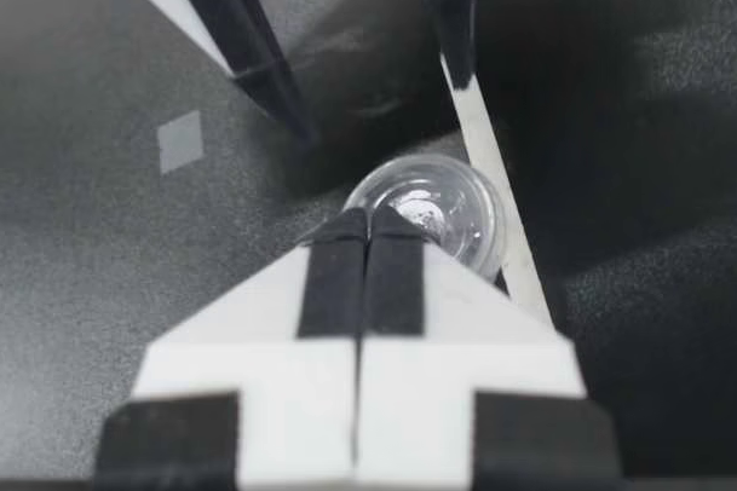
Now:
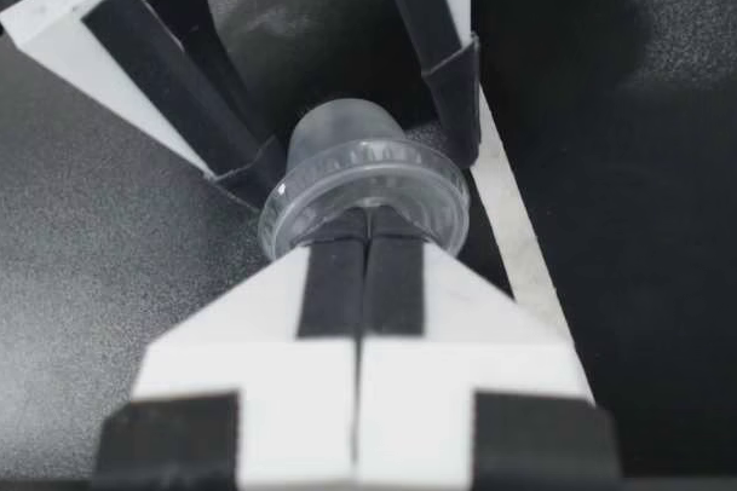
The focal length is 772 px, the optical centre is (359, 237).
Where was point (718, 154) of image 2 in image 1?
[713, 282]
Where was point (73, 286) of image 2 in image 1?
[135, 342]
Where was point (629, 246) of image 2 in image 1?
[636, 353]
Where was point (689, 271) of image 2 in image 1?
[685, 379]
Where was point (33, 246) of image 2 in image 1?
[99, 302]
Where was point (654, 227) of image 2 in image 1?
[657, 339]
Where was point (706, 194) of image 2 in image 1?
[702, 315]
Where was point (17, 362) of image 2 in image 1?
[77, 406]
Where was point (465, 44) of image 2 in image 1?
moved
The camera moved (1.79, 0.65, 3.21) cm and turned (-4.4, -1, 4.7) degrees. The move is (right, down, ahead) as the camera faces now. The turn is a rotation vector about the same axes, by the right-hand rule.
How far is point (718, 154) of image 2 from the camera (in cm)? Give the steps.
In image 1: (713, 282)
Lens distortion: small
With the camera's turn undone = (713, 282) rotated by (4.4, 1, -4.7) degrees = (729, 193)
Shift in y = 193 − 154 = 39 px
Pixels from centre = 193 − 237 = -44 px
Depth = (focal length × move down − pixels from centre × move ahead) / shift = (772 × 0.65 − (-44) × 3.21) / 39 = (501.8 − (-141.24)) / 39 = 643.04 / 39 = 16.5 cm
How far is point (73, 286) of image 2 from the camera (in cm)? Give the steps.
In image 1: (135, 342)
Lens distortion: small
With the camera's turn undone = (135, 342) rotated by (4.4, 1, -4.7) degrees = (158, 299)
Shift in x = 158 − 73 = 85 px
Pixels from centre = 158 − 359 = -201 px
Depth = (focal length × move right − pixels from centre × move ahead) / shift = (772 × 1.79 − (-201) × 3.21) / 85 = (1381.88 − (-645.21)) / 85 = 2027.09 / 85 = 23.8 cm
